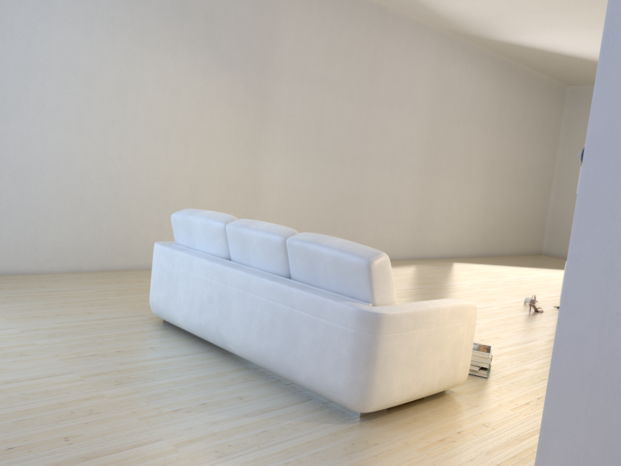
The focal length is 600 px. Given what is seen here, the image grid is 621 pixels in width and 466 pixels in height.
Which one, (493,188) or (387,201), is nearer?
(387,201)

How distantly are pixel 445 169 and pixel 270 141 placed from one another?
12.4 feet

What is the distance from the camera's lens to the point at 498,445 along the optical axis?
2.86 meters

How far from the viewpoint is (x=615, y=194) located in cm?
206

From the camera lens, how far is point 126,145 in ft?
19.3

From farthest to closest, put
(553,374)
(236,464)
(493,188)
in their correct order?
(493,188) → (236,464) → (553,374)

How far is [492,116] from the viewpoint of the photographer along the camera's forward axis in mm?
10564

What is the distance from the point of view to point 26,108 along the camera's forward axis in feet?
17.0

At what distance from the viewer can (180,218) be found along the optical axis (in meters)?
4.13

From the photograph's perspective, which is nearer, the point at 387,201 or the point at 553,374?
the point at 553,374

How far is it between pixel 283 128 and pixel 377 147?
1.82 metres

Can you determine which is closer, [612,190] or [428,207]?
[612,190]

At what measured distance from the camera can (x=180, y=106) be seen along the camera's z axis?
6.23m

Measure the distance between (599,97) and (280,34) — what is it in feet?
17.8

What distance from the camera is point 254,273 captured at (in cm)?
350

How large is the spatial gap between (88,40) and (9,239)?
6.32 feet

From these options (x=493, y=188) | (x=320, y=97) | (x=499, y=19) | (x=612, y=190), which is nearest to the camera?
(x=612, y=190)

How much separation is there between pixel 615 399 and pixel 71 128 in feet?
16.3

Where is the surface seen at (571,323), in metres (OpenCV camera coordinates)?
(0.95, 0.33, 2.16)

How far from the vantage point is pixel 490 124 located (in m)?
10.6

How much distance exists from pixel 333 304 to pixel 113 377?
1.24 m

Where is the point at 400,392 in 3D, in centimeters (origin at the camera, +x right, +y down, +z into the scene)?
(45, 81, 301)

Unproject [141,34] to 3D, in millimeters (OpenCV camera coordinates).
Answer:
(-1639, -1928, 5813)
